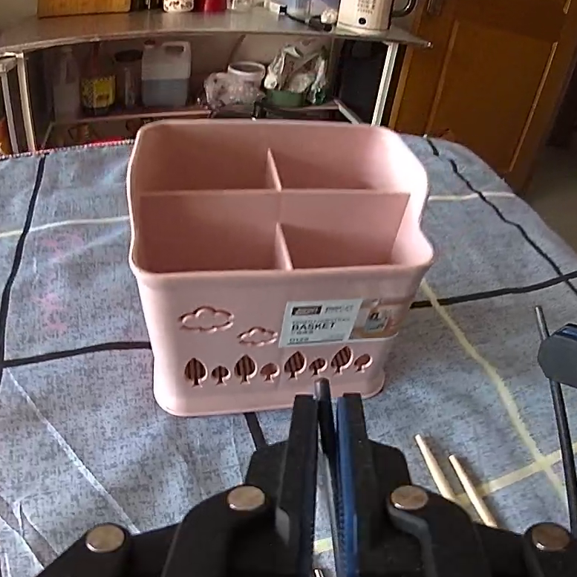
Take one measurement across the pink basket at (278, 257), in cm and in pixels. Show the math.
Actual size ≈ 17.1 cm
Edges: (277, 122), (286, 407)
Size in pixels = sqrt((286 - 277)^2 + (407 - 122)^2) = 285 px
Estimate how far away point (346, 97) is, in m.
1.524
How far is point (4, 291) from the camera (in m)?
0.292
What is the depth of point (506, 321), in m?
0.360
